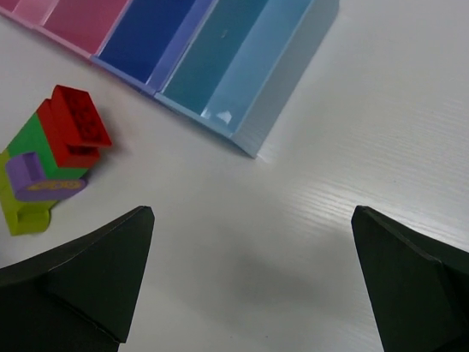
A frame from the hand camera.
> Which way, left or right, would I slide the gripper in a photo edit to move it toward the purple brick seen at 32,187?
Left.
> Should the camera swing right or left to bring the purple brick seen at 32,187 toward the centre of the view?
Left.
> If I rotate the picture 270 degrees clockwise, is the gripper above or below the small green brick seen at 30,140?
Above.
